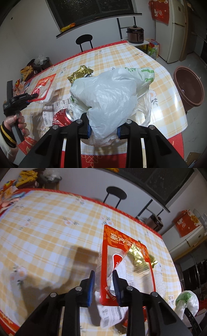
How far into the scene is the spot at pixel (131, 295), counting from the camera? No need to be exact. 0.06m
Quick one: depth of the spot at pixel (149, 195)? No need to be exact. 0.96m
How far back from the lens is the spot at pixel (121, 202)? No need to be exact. 1.13m
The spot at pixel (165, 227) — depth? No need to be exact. 1.50m
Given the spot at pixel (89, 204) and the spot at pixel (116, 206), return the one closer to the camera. the spot at pixel (89, 204)
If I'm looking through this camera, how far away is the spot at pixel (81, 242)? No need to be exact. 0.25m
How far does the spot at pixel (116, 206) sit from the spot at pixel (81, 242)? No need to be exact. 0.84m
